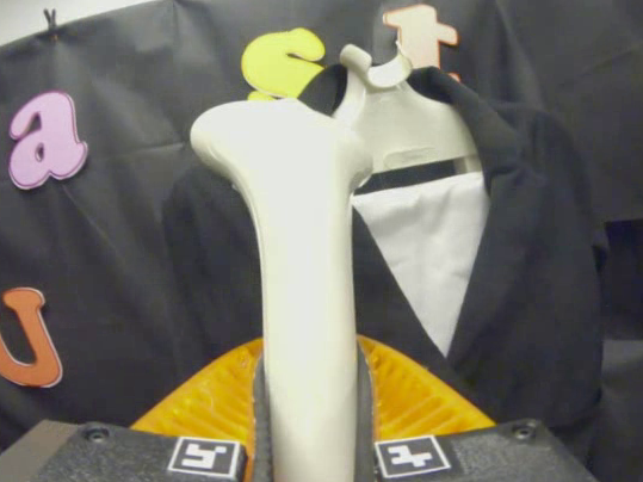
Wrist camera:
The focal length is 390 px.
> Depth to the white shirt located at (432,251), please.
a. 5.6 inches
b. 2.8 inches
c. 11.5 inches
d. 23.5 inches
c.
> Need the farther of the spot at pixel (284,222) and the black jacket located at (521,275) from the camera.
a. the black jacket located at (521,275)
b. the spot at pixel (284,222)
a.
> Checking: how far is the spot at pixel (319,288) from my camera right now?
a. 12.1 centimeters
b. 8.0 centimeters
a.
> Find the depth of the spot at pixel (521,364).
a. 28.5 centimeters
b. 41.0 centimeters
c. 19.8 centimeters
a.
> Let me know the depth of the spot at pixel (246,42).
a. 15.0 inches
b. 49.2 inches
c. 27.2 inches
c.
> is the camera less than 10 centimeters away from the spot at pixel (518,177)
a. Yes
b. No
b.
